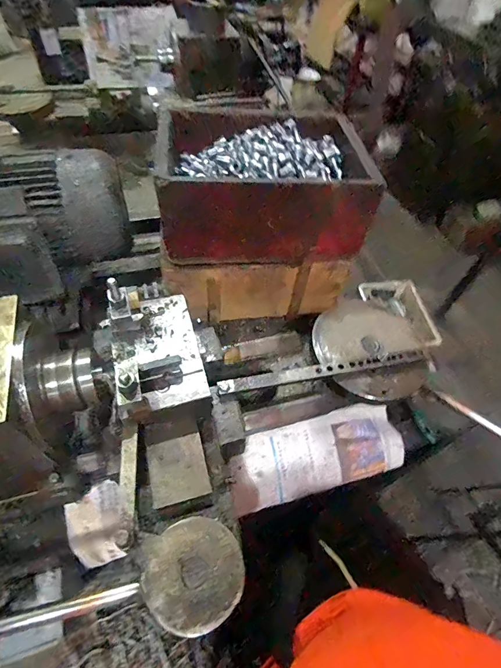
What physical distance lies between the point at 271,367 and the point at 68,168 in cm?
45.9

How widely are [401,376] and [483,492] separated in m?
0.328

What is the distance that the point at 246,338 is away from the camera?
2.577 ft

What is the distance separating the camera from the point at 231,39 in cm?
106.2

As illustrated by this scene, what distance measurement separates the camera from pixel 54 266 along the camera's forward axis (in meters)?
0.584

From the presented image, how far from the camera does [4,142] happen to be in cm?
108.3

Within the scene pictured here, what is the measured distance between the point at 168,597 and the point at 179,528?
0.201 feet

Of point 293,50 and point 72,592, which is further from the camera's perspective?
point 293,50

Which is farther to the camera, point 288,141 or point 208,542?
point 288,141

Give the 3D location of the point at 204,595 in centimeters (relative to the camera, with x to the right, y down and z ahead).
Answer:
(-4.5, 25.9, 35.6)

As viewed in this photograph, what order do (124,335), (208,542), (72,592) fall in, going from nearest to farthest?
1. (208,542)
2. (124,335)
3. (72,592)

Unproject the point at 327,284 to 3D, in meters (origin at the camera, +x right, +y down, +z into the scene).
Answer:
(0.157, -0.100, 0.734)

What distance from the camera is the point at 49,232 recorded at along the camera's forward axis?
569 millimetres

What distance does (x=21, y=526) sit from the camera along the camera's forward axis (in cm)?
54.9

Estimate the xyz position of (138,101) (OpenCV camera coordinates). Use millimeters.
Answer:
(-315, -653, 1012)

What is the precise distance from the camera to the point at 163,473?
1.427 feet

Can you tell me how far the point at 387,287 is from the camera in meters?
0.813

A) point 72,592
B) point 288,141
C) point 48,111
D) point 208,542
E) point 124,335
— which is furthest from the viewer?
point 48,111

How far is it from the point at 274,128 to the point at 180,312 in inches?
16.04

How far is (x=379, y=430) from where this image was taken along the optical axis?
63.0 cm

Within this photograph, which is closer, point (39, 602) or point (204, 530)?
point (204, 530)

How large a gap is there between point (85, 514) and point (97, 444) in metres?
0.135

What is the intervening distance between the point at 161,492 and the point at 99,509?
0.179m
